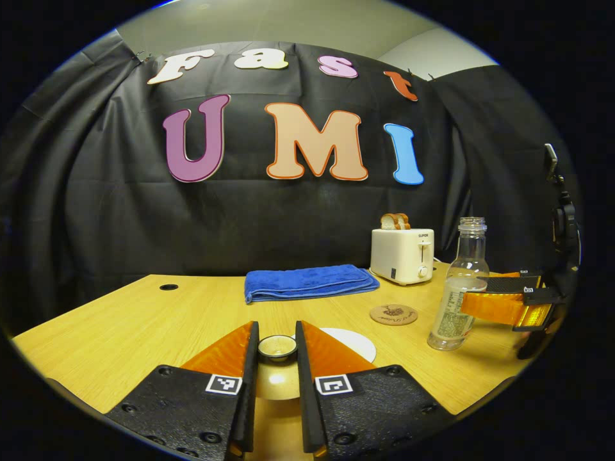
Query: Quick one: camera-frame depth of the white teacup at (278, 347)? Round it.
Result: Approximately 4 in.
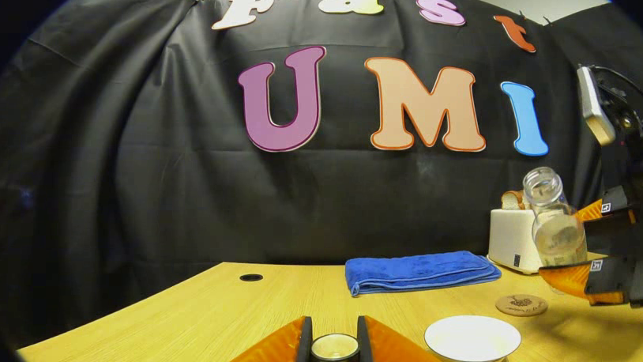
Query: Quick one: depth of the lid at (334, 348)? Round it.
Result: Approximately 4 in.
